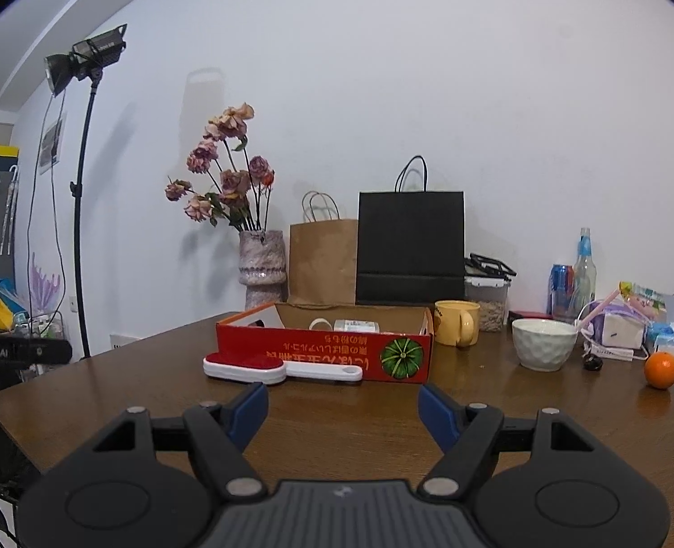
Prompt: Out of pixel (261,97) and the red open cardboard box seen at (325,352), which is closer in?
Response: red open cardboard box seen at (325,352)

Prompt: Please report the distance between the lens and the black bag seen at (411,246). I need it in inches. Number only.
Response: 30.0

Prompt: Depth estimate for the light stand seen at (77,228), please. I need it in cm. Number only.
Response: 84.3

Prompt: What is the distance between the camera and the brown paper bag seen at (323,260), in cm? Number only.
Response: 88.0

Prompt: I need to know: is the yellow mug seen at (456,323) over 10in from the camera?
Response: yes

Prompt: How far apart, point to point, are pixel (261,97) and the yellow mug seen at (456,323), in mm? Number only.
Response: 912

